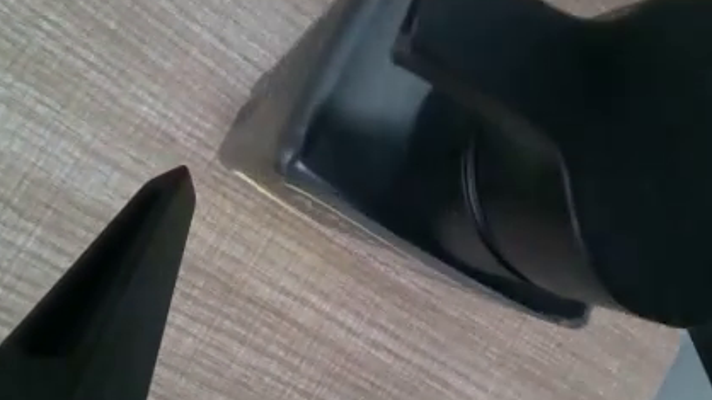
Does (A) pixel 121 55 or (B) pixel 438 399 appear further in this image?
(B) pixel 438 399

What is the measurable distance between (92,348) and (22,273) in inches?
4.25

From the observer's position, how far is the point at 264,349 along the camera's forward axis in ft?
0.639

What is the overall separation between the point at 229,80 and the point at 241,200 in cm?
3.9

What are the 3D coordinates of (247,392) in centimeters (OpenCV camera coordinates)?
(-3.8, 6.7, 19.4)

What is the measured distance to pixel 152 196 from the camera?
0.107 m

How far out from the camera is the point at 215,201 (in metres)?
0.184

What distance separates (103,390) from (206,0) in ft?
0.445

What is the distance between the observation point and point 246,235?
189 mm

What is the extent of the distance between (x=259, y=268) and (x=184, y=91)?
63mm

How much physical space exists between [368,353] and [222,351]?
0.054 metres

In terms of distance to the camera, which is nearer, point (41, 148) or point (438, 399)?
point (41, 148)

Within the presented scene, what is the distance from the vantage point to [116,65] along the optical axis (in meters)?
0.170

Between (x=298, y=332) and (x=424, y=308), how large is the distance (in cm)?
5.0

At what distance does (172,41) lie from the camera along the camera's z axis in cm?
17.5

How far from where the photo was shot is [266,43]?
0.186m

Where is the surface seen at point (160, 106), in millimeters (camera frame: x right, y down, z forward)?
(-61, -29, 175)

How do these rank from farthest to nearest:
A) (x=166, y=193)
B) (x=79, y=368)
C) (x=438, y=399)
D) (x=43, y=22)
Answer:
(x=438, y=399)
(x=43, y=22)
(x=166, y=193)
(x=79, y=368)

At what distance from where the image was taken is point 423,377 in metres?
0.216

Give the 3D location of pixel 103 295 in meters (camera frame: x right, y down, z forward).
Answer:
(-0.039, 0.015, 0.085)

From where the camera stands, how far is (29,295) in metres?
0.166

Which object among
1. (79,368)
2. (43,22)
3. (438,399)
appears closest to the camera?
(79,368)

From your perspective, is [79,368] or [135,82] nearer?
[79,368]
